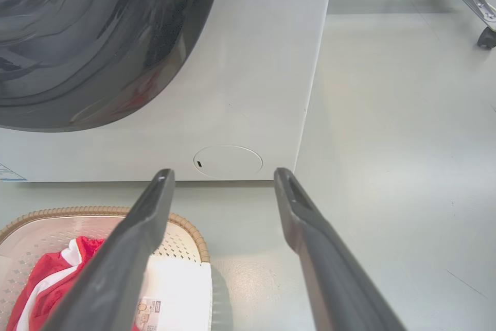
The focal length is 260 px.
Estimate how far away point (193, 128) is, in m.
0.370
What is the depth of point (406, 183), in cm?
47.7
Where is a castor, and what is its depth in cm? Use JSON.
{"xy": [490, 37], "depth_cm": 65.2}
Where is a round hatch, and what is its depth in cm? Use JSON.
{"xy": [227, 161], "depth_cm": 43.7}
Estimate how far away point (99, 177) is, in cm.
49.4
